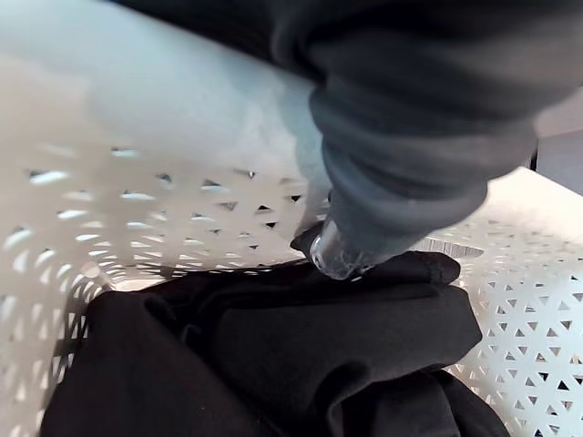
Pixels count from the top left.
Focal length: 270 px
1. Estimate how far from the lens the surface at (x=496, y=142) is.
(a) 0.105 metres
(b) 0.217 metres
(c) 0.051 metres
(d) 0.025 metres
c
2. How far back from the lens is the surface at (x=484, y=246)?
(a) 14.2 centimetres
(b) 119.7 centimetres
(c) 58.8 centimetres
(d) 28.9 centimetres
a
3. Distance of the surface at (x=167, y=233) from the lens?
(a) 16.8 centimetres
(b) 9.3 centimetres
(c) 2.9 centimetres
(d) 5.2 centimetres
b
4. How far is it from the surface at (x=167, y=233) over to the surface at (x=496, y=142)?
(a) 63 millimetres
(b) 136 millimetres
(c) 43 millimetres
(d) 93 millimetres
d
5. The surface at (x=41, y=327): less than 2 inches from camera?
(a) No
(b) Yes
a
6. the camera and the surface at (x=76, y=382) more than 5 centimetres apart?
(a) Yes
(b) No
a
